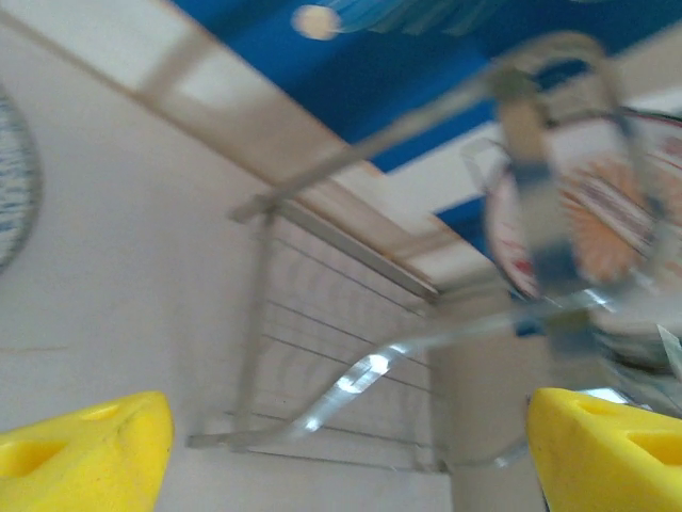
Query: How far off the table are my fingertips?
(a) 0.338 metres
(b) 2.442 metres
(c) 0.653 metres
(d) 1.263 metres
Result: a
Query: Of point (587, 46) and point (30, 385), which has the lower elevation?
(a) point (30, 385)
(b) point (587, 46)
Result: a
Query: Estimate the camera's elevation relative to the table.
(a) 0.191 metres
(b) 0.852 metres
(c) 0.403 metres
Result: c
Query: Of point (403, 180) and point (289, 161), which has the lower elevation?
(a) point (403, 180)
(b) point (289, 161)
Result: b
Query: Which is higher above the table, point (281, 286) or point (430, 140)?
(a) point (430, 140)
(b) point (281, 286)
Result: a
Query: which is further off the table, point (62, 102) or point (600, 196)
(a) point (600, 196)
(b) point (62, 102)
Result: a
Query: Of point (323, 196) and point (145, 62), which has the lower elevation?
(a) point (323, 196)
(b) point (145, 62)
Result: a
